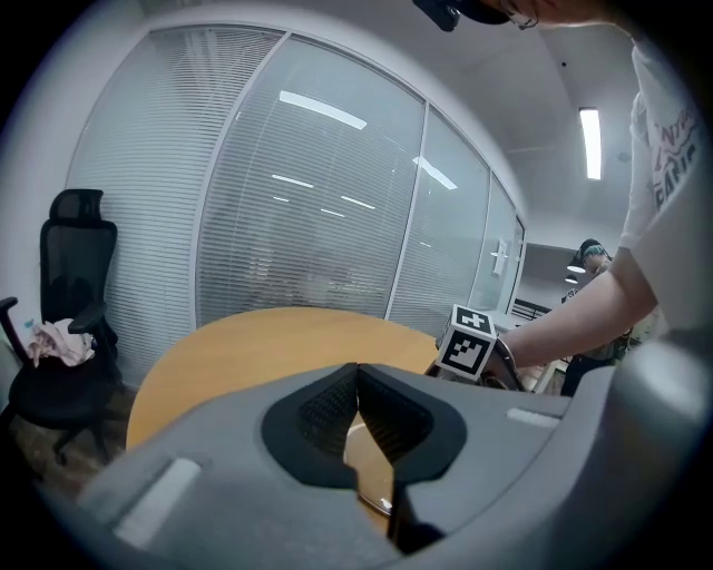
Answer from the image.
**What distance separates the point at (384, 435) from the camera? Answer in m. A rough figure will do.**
0.08 m

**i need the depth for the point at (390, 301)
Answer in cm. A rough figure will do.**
110 cm

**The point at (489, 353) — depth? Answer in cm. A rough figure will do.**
17 cm

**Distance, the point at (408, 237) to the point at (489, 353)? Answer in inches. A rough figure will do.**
38 in

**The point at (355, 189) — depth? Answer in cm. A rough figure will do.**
84 cm

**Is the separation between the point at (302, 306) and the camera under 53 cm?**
No

